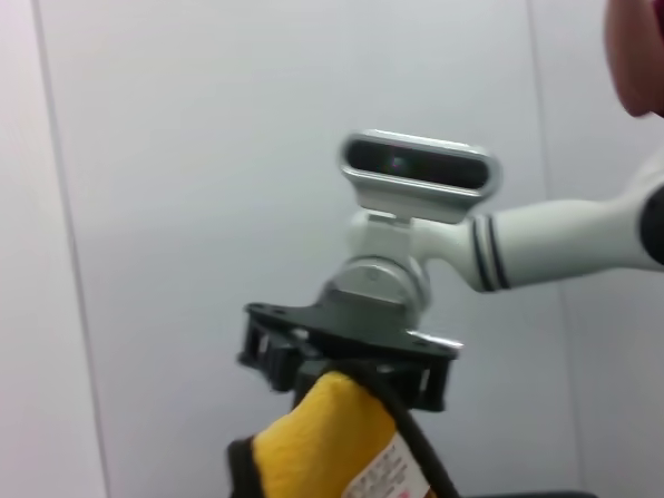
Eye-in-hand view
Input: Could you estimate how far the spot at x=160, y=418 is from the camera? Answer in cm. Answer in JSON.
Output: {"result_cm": 78.4}
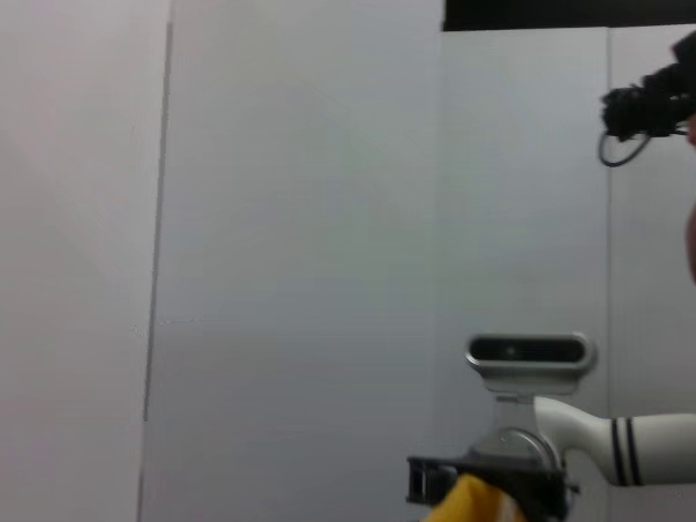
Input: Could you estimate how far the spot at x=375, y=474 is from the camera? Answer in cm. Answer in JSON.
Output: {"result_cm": 88.3}
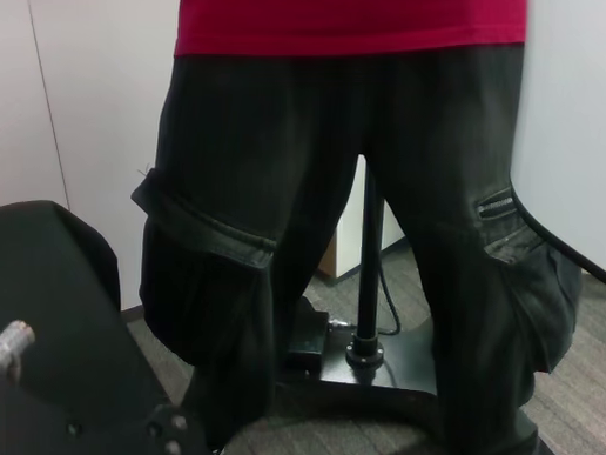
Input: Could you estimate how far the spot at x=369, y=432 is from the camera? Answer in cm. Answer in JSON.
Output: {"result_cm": 130.5}
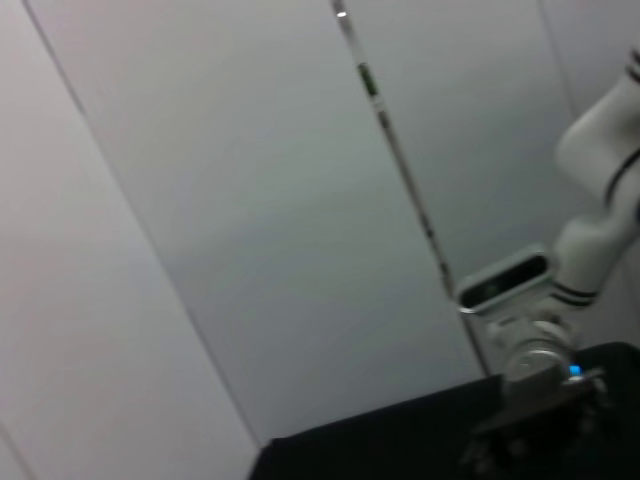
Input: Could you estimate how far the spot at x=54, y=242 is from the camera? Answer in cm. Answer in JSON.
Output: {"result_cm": 73.3}
